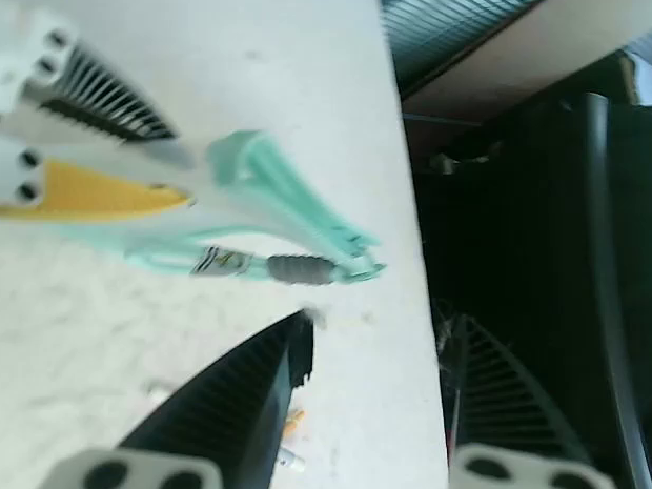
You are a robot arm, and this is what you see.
Is the spot at pixel (x=456, y=120) farther from the camera than the spot at pixel (x=87, y=263)? Answer yes or no.
Yes
Is the spot at pixel (x=111, y=323) farther from the camera than the spot at pixel (x=450, y=205)? Answer yes or no.
No
Is the spot at pixel (x=530, y=158) farther from the camera than the spot at pixel (x=25, y=416)? Answer yes or no.
Yes
